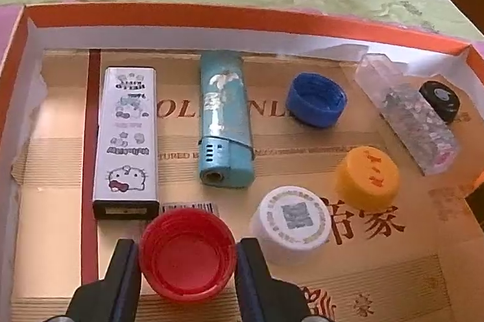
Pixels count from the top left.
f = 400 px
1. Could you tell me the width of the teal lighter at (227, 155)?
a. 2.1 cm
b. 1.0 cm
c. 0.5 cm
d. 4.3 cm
a.
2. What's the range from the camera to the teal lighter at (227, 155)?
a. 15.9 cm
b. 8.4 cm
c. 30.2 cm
a.
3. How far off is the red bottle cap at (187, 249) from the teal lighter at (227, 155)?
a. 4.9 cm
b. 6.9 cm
a.
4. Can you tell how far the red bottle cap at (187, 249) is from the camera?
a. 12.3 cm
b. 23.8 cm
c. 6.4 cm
a.
